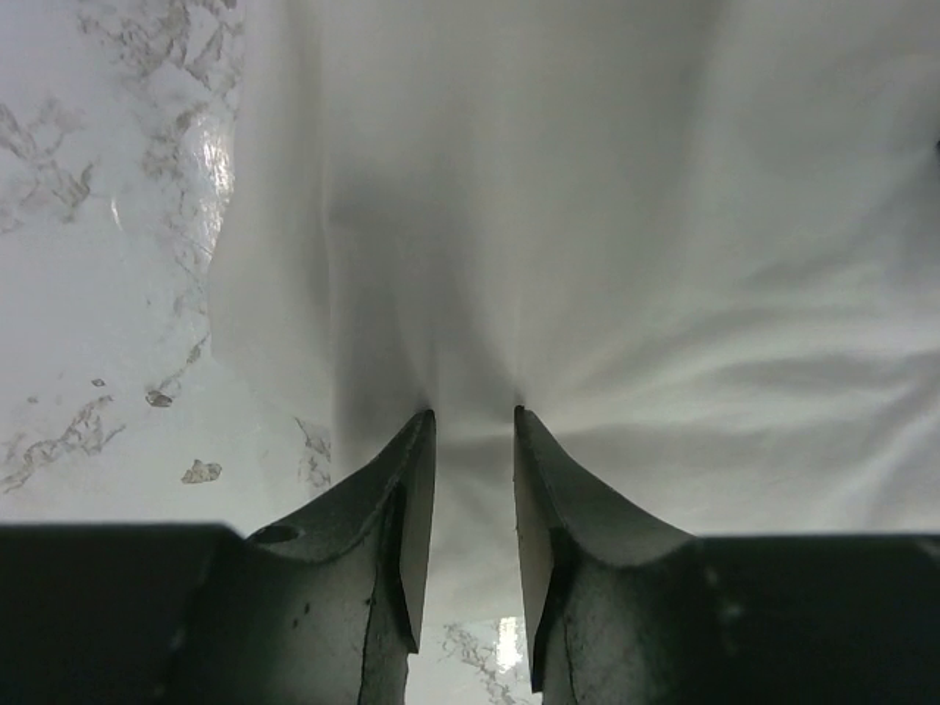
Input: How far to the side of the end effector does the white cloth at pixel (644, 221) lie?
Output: My estimate is 1.6 inches to the right.
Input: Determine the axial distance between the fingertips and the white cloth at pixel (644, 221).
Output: Roughly 1.3 inches.
